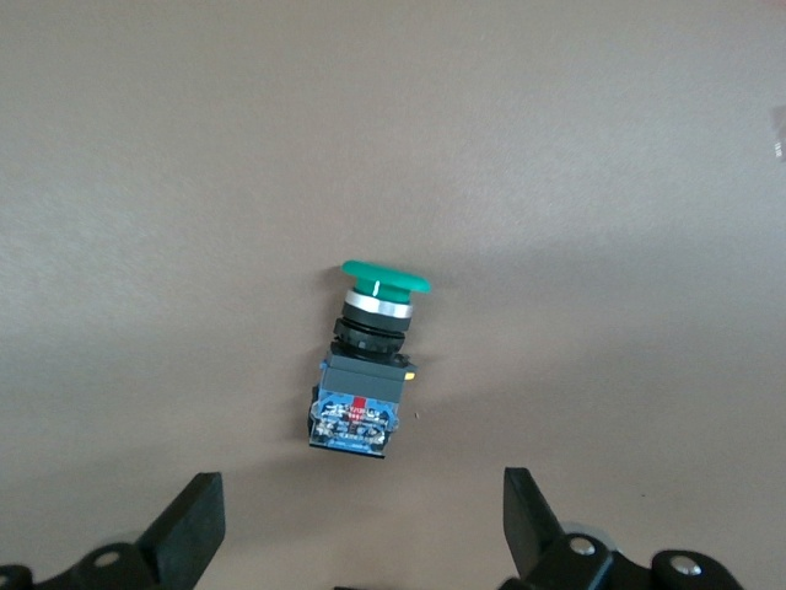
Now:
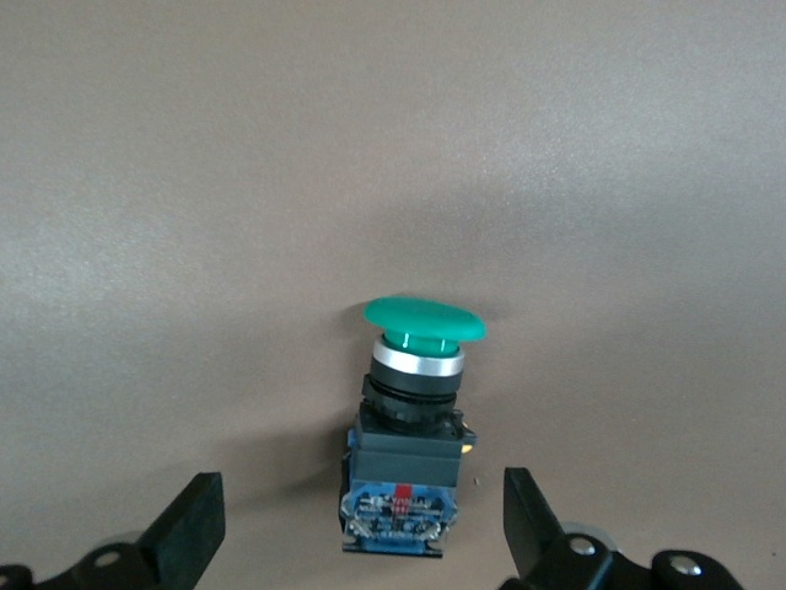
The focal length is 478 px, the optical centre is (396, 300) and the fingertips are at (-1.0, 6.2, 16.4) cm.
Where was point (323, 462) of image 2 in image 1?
[298, 388]
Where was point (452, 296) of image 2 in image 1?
[409, 268]
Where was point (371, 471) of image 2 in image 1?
[336, 385]
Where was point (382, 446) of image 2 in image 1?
[347, 367]
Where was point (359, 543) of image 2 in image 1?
[322, 441]
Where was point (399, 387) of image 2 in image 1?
[363, 322]
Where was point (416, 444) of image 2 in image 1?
[372, 367]
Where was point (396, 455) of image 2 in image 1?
[356, 374]
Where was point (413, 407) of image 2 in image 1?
[372, 338]
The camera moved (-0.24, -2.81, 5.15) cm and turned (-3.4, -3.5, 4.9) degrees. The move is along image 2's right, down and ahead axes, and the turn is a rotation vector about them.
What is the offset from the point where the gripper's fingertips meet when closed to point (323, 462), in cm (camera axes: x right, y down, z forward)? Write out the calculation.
Match in image 1: (298, 388)
Lens distortion: small
Without the rotation = (298, 388) rotated by (3.4, 3.5, -4.9) degrees = (335, 365)
Parallax in y = 365 - 462 = -97 px
Pixels from centre = 365 - 300 = 65 px
Depth = (focal length * move down - pixels from centre * move ahead) / parallax = (478 * (-2.81) - 65 * 5.15) / (-97) = (-1343.18 - 334.75) / (-97) = -1677.93 / (-97) = 17.3 cm
Right of the camera = (x - centre x) * depth / focal length = (323 - 396) * 17.3 / 478 = -2.6 cm
Down from the camera = (y - centre y) * depth / focal length = (462 - 300) * 17.3 / 478 = 5.9 cm
From the fingertips = (right, down, depth) - fingertips = (-2.6, 5.9, 17.3) - (-1.0, 6.2, 16.4) = (-1.6, -0.3, 0.9) cm
Between the fingers? maybe
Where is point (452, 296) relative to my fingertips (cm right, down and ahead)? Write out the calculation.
Match in image 1: (409, 268)
Lens distortion: small
Without the rotation = (409, 268) rotated by (3.4, 3.5, -4.9) degrees = (434, 237)
Parallax in y = 237 - 296 = -59 px
Pixels from centre = 237 - 300 = -63 px
Depth = (focal length * move down - pixels from centre * move ahead) / parallax = (478 * (-2.81) - (-63) * 5.15) / (-59) = (-1343.18 - (-324.45)) / (-59) = -1018.73 / (-59) = 17.3 cm
Right of the camera = (x - centre x) * depth / focal length = (452 - 396) * 17.3 / 478 = 2.0 cm
Down from the camera = (y - centre y) * depth / focal length = (296 - 300) * 17.3 / 478 = -0.1 cm
From the fingertips = (right, down, depth) - fingertips = (2.0, -0.1, 17.3) - (-1.0, 6.2, 16.4) = (3.0, -6.3, 0.9) cm
Between the fingers? no
